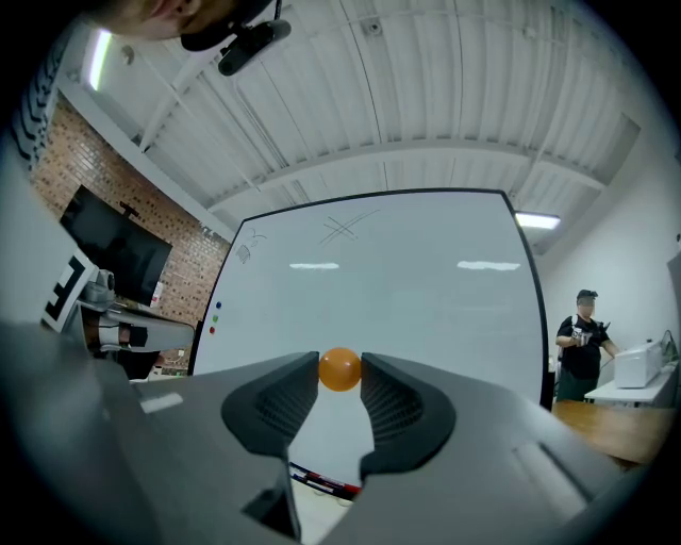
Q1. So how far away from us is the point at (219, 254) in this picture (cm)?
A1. Maybe 253.1 centimetres.

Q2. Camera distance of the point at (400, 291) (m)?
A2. 0.390 metres.

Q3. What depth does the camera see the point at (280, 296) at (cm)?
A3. Roughly 50.2 centimetres from the viewpoint.

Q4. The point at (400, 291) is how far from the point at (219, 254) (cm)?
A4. Around 322.1 centimetres.

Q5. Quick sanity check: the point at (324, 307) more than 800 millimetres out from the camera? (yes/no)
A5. No

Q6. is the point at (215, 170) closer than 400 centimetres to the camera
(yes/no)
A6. Yes

